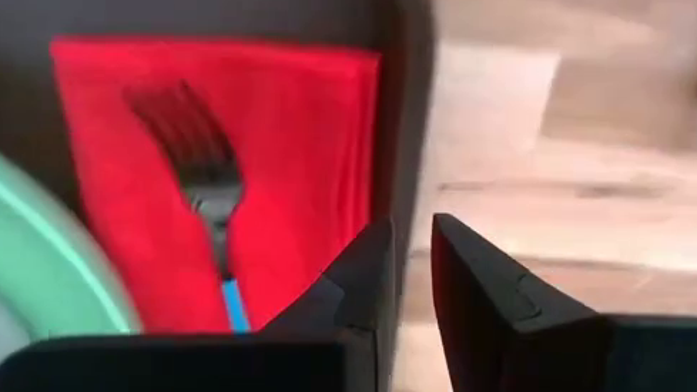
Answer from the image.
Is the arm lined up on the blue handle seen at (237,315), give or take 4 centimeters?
No.
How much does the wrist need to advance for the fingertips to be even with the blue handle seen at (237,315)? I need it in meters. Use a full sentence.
The blue handle seen at (237,315) lies ahead of the gripper tips, along the gripper axis, by 0.073 meters.
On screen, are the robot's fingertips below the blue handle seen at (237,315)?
No.
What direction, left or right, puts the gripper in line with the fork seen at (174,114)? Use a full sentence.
Relative to my fingers, the fork seen at (174,114) is on my left.
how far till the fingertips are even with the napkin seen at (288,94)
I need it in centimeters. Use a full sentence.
Only counting the approach direction, the napkin seen at (288,94) is forward of the fingertip plane by 6.6 centimeters.
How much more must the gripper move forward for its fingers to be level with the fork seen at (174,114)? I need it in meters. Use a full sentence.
Projected onto the approach axis, the distance from the fingertips to the fork seen at (174,114) comes to 0.071 meters.
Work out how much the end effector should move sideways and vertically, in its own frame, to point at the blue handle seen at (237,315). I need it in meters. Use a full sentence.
Aligning the claw with the blue handle seen at (237,315) in the gripper's own frame takes 0.067 meters to the left and 0.085 meters down.
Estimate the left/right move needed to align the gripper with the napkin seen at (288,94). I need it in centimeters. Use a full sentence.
The side-to-side move that centers the gripper on the napkin seen at (288,94) is 3.7 centimeters to the left.
